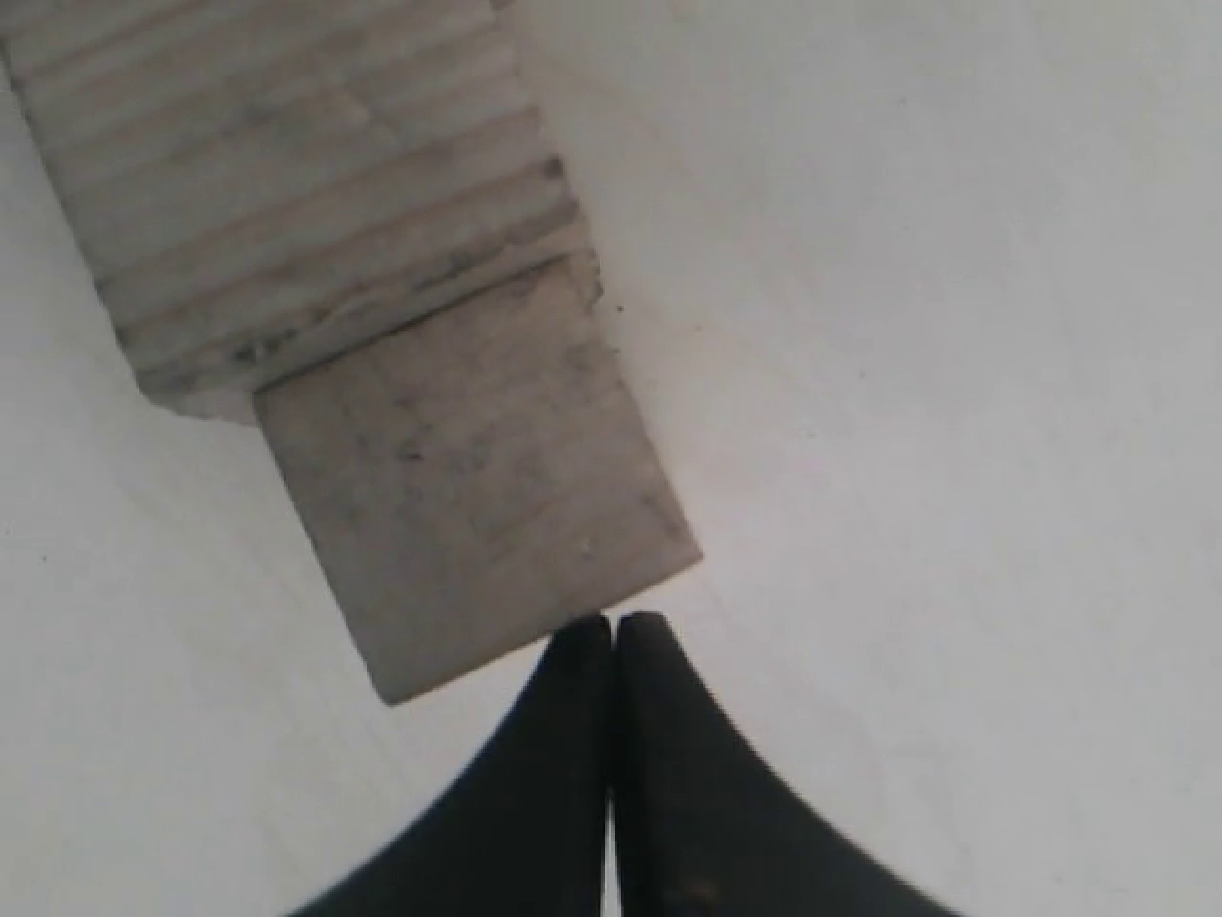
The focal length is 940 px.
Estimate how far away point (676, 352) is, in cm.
14.1
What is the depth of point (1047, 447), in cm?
13.8
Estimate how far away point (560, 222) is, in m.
0.091
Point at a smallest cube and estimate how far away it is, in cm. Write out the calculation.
Position in the image: (480, 480)
Endpoints: (317, 552), (638, 409)
Size in pixels = √((638 − 317)² + (552 − 409)²) = 351 px
Physical size ≈ 3.7 cm
Distance = focal length × physical size ÷ size in pixels = 940 × 3.7 ÷ 351 = 9.9 cm
